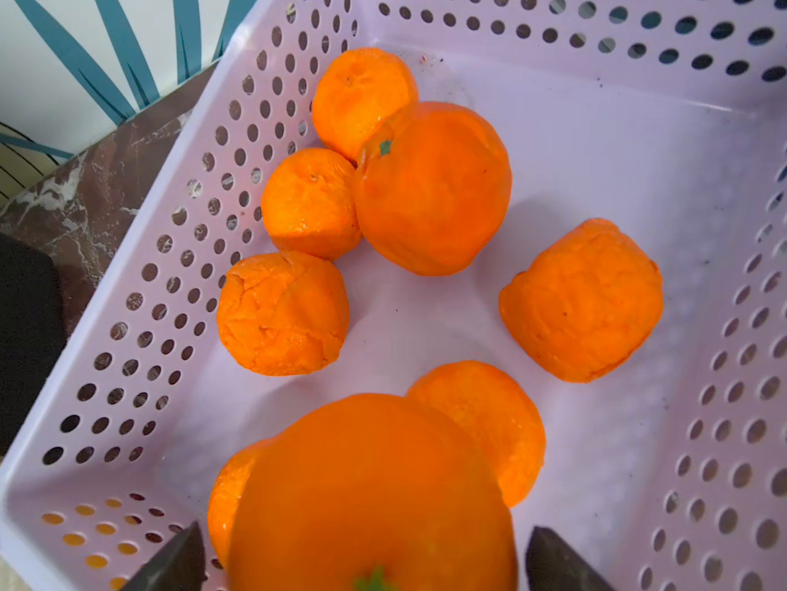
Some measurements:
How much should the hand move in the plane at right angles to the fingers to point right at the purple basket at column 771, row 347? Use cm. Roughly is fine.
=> 15 centimeters right and 2 centimeters up should do it.
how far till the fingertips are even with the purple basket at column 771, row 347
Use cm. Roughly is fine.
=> Roughly 6 centimeters.
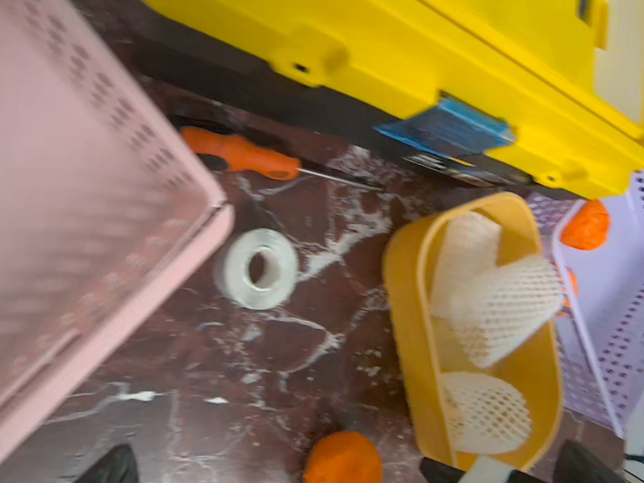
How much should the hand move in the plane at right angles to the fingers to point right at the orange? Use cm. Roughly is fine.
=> 0 centimeters left and 22 centimeters down should do it.
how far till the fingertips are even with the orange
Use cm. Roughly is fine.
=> Roughly 14 centimeters.
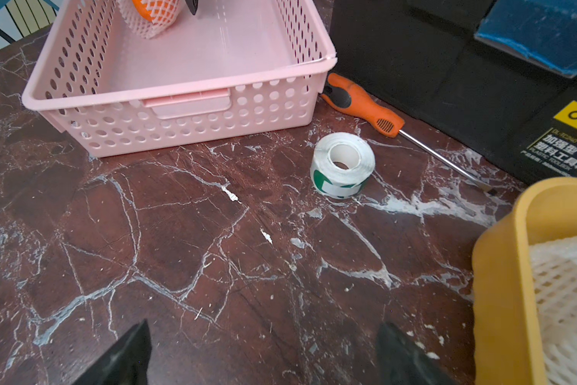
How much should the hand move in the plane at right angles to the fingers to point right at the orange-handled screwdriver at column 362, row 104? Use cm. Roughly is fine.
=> 10 centimeters right and 4 centimeters up should do it.
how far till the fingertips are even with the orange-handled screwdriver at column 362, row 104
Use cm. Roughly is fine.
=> Roughly 22 centimeters.
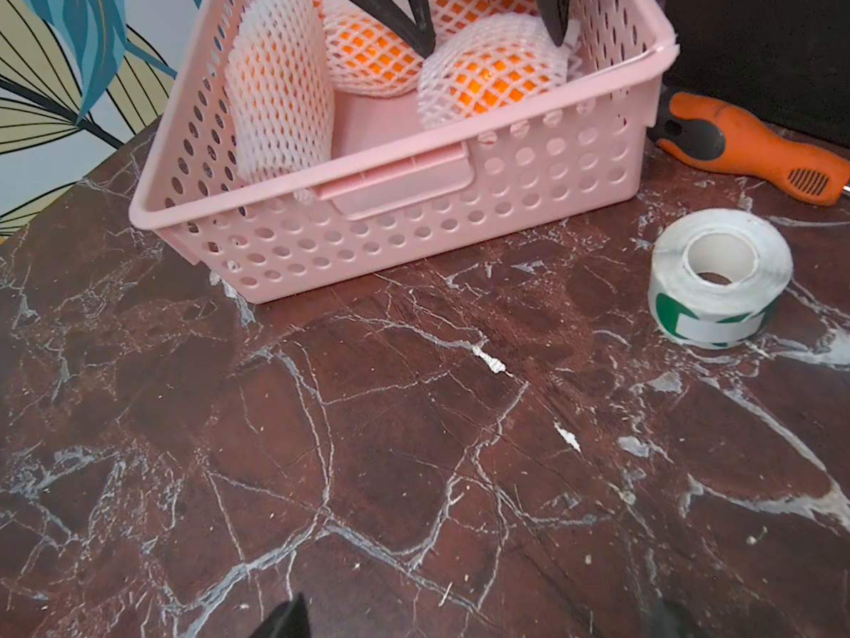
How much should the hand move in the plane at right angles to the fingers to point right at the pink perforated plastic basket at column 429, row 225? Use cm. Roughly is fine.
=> 2 centimeters left and 3 centimeters up should do it.
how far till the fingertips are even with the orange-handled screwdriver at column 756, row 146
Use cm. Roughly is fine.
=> Roughly 19 centimeters.
